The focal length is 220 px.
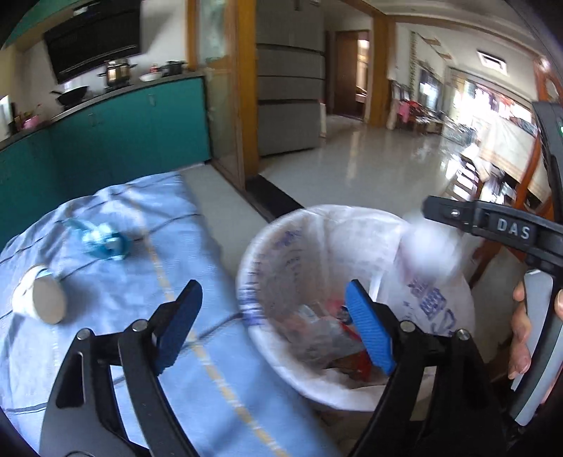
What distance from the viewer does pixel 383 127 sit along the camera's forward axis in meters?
3.405

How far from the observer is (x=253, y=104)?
117.5 centimetres

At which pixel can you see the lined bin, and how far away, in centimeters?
[246,267], 21.0 centimeters

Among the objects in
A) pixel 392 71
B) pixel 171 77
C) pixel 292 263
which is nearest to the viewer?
pixel 292 263

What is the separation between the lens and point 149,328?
66 millimetres

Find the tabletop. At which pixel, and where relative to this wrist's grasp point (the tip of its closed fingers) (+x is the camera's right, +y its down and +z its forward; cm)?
(211, 369), offset (-4.3, 6.6, -0.7)

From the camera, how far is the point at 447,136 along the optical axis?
3.515 meters

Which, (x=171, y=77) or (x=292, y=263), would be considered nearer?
(x=292, y=263)

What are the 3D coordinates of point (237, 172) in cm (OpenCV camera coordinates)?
(-21.4, -32.9, 128.0)

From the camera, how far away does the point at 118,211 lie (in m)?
0.279

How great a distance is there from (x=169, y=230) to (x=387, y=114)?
4307mm

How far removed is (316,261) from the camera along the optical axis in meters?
0.331

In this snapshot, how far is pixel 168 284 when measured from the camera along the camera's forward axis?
7.17 inches

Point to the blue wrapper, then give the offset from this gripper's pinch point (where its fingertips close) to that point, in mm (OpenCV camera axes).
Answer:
(104,241), offset (-190, -18, 60)

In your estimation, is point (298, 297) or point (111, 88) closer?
point (298, 297)

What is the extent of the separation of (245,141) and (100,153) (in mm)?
1104

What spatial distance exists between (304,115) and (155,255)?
73.66 inches

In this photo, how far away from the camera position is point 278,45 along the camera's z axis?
4.080ft

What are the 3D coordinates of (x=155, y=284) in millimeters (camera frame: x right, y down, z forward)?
(-112, 56, 181)

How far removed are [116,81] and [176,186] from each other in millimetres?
1649
